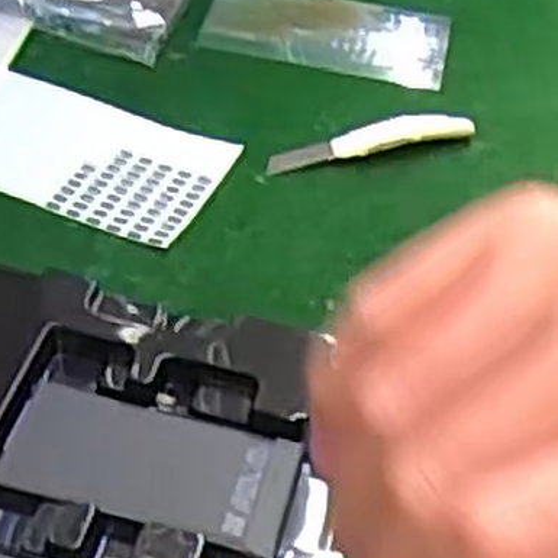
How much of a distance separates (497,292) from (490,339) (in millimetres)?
10

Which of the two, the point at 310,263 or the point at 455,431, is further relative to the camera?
the point at 310,263

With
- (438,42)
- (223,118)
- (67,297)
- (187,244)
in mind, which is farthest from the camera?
(438,42)

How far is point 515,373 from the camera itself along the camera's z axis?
203mm

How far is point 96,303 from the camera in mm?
339

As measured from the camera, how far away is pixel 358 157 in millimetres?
444

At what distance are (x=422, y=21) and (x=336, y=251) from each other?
0.541ft

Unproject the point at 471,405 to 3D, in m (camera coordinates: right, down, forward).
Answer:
(0.034, 0.022, 0.203)

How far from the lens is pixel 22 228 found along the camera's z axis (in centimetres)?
40.0

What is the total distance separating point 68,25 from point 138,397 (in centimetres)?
22.4

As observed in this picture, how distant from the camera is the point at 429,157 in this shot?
0.450m

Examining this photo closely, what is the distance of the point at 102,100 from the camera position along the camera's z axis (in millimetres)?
457

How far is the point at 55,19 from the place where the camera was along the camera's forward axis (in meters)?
0.486

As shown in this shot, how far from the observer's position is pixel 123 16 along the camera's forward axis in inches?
19.40

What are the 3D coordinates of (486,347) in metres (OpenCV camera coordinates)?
(0.038, 0.012, 0.208)

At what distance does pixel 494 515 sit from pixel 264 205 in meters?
0.252

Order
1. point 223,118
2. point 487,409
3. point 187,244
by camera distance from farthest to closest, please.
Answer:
1. point 223,118
2. point 187,244
3. point 487,409

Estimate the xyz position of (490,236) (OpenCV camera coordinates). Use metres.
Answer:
(0.041, -0.008, 0.222)

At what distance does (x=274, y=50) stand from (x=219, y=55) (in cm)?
2.5

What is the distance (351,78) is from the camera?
19.05 inches

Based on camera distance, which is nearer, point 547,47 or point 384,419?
point 384,419

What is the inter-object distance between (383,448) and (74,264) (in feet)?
0.689

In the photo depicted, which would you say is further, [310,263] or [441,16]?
[441,16]
